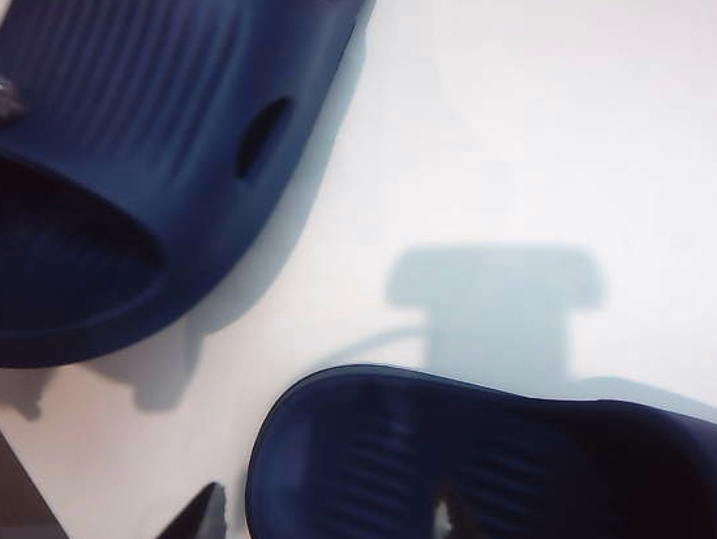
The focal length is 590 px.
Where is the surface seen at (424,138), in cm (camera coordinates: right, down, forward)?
(3.0, -6.0, 27.2)

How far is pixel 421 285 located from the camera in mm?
253

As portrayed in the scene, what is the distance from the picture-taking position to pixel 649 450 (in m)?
0.19

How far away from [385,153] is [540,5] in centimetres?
10.0

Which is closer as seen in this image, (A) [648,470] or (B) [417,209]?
(A) [648,470]

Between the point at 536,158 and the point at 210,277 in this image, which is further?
the point at 536,158

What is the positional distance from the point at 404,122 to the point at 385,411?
13.5 centimetres

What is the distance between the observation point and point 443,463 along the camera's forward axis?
21.2 centimetres

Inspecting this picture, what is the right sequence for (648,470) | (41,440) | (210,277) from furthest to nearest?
1. (41,440)
2. (210,277)
3. (648,470)

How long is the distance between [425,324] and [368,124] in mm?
101

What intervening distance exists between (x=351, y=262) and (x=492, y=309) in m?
0.07

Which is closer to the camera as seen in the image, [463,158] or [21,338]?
[21,338]

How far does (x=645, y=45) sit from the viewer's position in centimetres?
25.5

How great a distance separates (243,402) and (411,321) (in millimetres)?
81

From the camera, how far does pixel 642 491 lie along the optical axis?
0.19m

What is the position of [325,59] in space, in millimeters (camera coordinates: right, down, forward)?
(-14, -90, 254)

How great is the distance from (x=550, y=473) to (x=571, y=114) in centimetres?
15.0

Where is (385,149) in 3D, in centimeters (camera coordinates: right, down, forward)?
(1.2, -5.6, 27.5)

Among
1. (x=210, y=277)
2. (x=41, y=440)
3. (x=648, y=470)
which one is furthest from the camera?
(x=41, y=440)

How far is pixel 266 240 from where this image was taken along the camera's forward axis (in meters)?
0.28

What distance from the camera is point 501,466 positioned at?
0.679 feet

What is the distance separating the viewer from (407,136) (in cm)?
27.4

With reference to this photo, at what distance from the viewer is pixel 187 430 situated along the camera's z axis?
262mm
